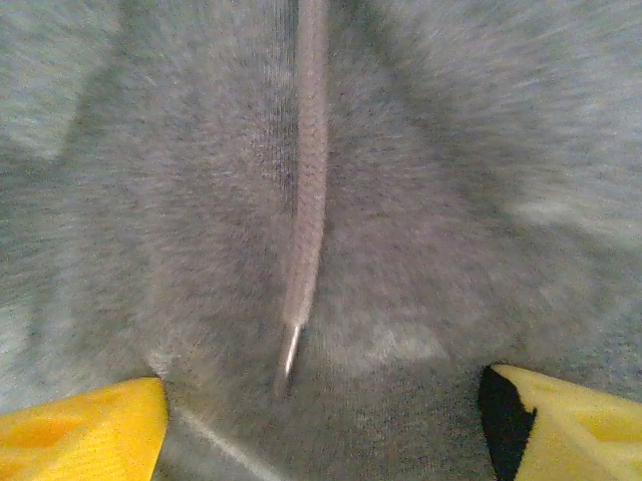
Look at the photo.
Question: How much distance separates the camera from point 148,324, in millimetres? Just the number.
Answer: 95

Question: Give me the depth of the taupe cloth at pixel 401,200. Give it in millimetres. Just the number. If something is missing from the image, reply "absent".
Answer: 88

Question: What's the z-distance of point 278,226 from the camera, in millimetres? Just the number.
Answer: 92

